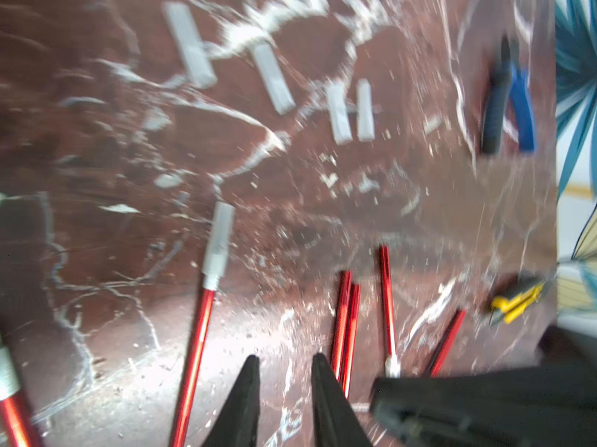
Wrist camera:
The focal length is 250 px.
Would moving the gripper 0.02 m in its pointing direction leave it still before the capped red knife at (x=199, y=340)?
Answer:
yep
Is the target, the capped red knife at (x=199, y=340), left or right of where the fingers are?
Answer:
That's left.
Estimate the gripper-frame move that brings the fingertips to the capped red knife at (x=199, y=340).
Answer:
You'd move 0.051 m to the left, 0.038 m down and 0.041 m forward.
